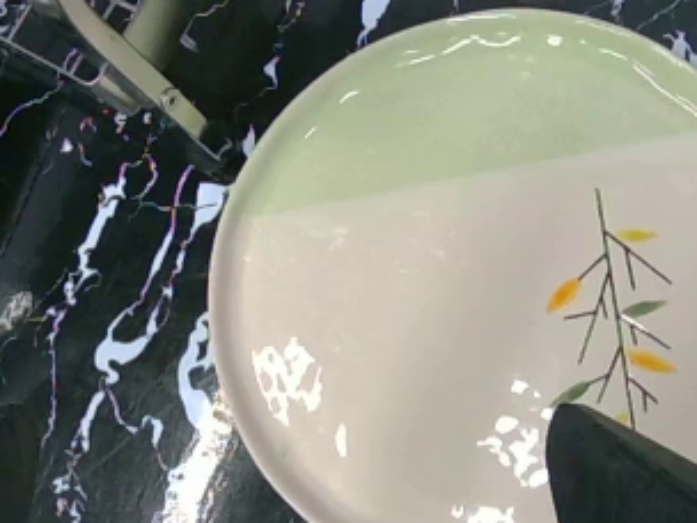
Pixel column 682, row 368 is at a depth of 0.306 m.
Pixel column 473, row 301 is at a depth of 0.332 m.
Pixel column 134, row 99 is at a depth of 0.333 m.
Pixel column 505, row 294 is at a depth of 0.329 m.
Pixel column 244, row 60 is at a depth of 0.392 m.
